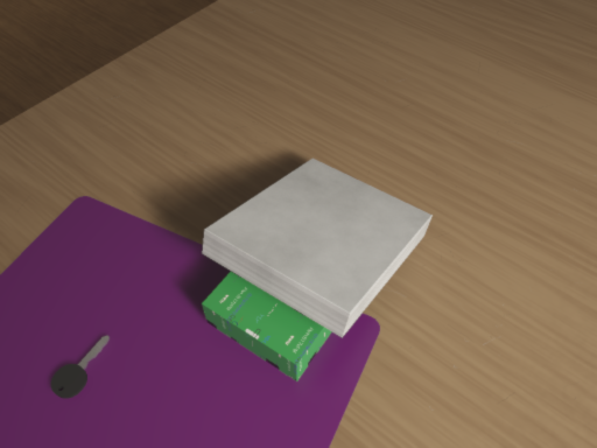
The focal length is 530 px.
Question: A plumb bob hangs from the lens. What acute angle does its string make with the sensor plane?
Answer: About 52 deg

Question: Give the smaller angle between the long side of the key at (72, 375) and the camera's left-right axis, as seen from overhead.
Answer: About 68 deg

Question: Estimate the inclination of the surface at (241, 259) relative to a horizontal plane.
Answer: About 71 deg

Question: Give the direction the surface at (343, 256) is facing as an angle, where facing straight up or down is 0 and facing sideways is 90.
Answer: About 18 deg

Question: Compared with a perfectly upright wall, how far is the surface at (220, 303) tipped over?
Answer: About 90 deg

